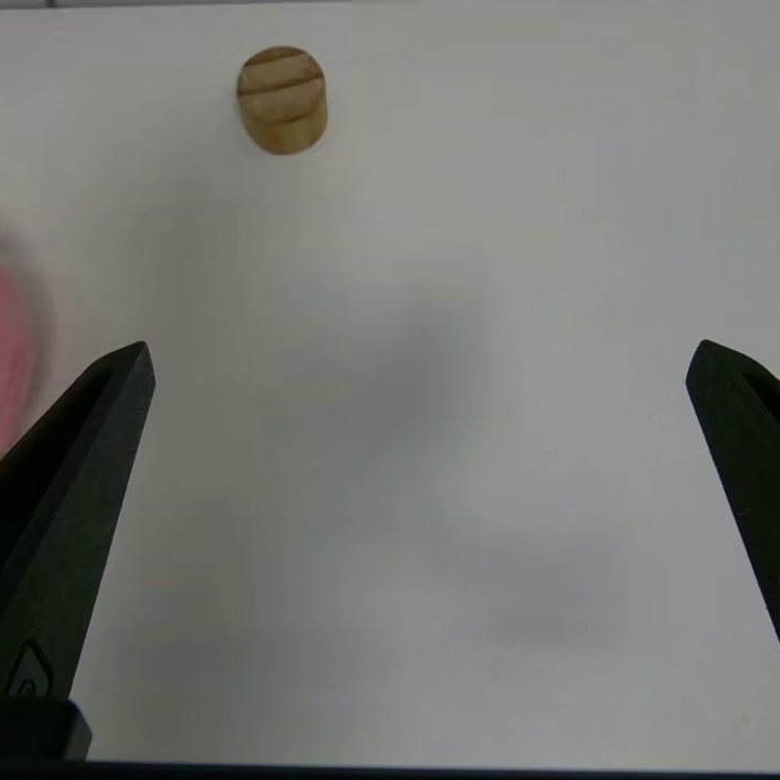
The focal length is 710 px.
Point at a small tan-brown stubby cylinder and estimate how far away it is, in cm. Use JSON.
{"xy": [282, 99], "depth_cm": 25.1}
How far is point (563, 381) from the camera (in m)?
0.258
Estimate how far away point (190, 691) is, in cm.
24.3
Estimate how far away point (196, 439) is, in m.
0.257
